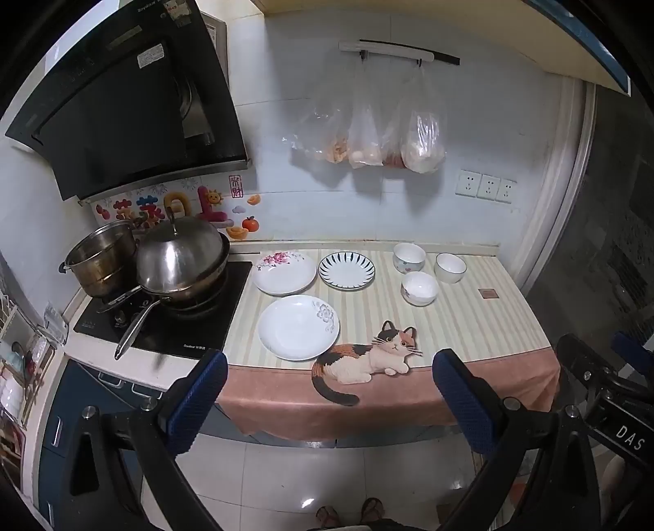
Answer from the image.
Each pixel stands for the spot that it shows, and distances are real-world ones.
The point at (301, 313) lies at a distance from the point at (320, 319) of about 59 mm.
Between the point at (376, 404) and the point at (331, 419), the distance is 117 mm.
Depth comparison of the point at (320, 319) and the point at (376, 404): the farther is the point at (320, 319).
The scene depth at the point at (331, 419) is 535 mm.
The image puts the point at (442, 134) at a depth of 533 mm.
